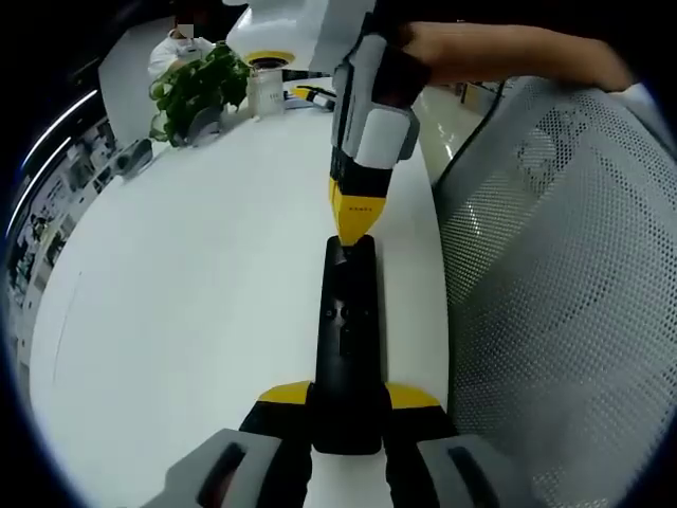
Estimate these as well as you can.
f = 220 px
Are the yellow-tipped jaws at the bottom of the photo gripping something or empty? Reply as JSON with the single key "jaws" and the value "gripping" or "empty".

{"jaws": "gripping"}

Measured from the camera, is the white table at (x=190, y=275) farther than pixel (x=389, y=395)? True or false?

True

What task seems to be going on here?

Gripping or handing over a black remote

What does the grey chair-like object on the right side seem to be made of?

It seems to be made of a mesh material full of small holes.

